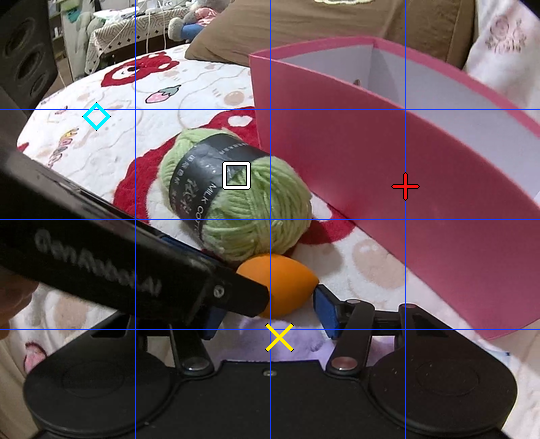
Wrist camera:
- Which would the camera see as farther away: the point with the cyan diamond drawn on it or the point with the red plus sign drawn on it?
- the point with the cyan diamond drawn on it
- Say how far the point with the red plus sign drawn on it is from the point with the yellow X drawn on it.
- around 4.6 in
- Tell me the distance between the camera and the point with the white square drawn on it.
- around 5.6 in
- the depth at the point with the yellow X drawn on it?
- around 5.5 in
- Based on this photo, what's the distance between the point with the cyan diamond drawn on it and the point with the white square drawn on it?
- around 16.0 in
